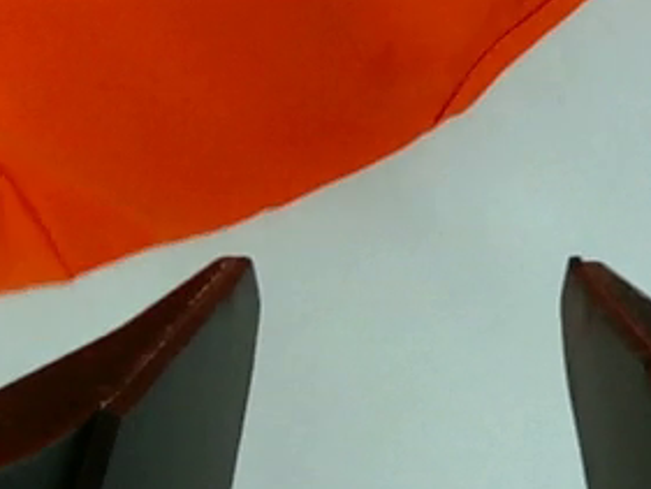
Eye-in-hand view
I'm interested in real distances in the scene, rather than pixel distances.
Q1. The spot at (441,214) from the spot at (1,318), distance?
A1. 6.5 inches

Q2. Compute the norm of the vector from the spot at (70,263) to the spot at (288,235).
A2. 3.0 inches

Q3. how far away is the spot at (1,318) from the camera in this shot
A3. 13.4 inches

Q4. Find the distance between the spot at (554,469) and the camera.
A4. 17.9 inches

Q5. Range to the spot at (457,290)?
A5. 14.9 inches

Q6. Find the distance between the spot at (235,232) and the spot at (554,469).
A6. 8.6 inches

